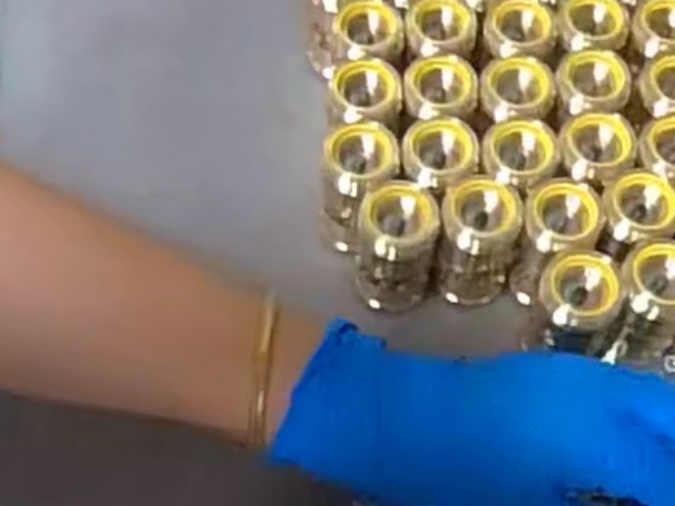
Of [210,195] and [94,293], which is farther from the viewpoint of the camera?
[210,195]

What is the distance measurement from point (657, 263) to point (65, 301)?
0.720 ft

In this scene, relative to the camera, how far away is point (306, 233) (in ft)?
1.481

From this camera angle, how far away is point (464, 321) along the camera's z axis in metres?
0.443

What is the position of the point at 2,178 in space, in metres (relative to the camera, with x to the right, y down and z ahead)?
(-0.117, -0.026, 0.363)

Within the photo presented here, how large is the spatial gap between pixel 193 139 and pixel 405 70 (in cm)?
11.6

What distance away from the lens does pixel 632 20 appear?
1.416 ft

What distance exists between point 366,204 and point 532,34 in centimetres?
11.2

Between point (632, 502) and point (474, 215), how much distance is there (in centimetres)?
12.9

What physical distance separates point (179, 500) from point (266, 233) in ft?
0.398

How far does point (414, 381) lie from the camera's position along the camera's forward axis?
359 millimetres

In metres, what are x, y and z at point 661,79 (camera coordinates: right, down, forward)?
(0.140, -0.075, 0.429)

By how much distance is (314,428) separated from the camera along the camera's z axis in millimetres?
355

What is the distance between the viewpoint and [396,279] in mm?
413

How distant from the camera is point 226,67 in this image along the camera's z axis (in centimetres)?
49.9

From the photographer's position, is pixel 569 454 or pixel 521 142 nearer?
pixel 569 454

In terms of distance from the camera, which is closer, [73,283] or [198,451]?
[73,283]

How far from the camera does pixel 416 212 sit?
1.302 ft

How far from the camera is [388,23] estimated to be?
17.25 inches

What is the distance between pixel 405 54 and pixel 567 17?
0.240ft

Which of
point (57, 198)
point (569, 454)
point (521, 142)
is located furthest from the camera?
point (521, 142)

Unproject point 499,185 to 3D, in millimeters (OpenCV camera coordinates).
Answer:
(64, -26, 396)

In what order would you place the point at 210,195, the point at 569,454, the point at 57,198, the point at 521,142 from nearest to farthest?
the point at 569,454 → the point at 57,198 → the point at 521,142 → the point at 210,195
